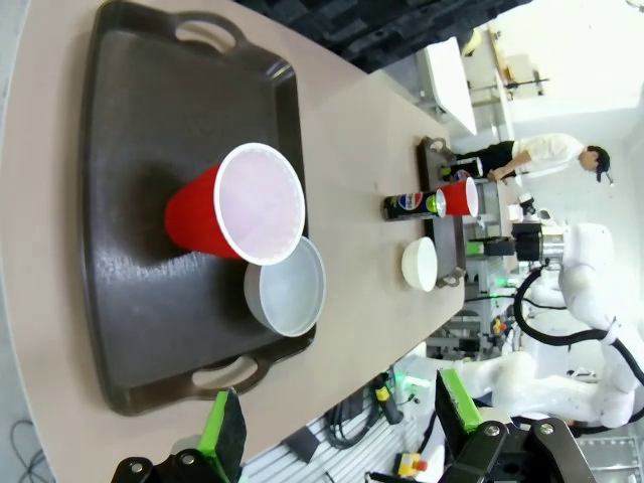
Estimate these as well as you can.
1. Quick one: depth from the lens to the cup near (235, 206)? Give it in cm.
Estimated at 34.7 cm.
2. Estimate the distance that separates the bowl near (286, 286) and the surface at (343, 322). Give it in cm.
Estimated: 18.2 cm.
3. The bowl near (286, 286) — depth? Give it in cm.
It's about 44.6 cm away.
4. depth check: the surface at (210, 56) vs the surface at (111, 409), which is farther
The surface at (210, 56) is further away.
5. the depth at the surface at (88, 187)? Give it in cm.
It's roughly 27.8 cm from the lens.
